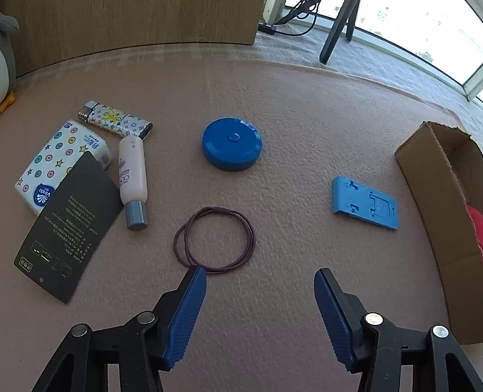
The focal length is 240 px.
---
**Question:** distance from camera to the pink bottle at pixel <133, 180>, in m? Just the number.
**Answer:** 0.154

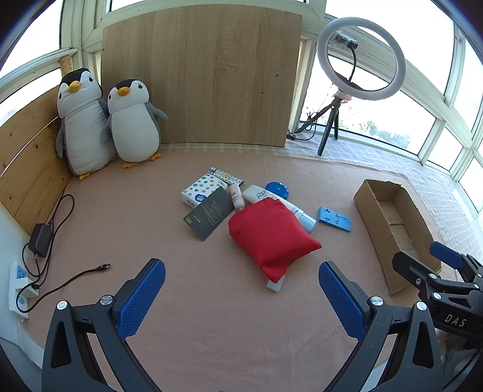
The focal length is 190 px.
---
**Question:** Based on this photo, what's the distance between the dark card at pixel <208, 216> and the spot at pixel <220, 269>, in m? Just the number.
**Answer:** 0.092

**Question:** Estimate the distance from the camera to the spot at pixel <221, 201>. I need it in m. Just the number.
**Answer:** 0.333

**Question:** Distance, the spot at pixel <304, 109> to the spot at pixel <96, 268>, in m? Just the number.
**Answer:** 0.695

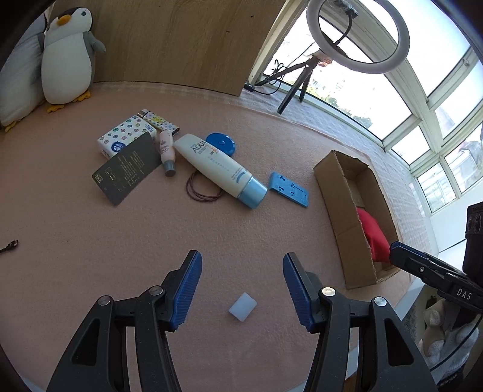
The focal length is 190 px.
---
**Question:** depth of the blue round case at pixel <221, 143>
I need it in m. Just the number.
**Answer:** 0.275

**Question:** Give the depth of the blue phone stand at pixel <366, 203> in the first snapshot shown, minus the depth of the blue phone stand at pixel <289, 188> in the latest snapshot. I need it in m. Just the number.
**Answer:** -0.103

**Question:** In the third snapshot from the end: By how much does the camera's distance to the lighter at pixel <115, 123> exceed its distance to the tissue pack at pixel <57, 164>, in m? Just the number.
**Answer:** 0.045

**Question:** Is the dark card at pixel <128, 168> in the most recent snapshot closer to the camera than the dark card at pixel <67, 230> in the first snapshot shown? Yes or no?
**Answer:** no

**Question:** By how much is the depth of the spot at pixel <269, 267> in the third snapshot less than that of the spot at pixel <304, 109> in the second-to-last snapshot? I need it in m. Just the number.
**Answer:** 0.310

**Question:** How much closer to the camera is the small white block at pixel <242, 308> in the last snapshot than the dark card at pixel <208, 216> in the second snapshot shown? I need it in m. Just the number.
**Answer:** 0.127

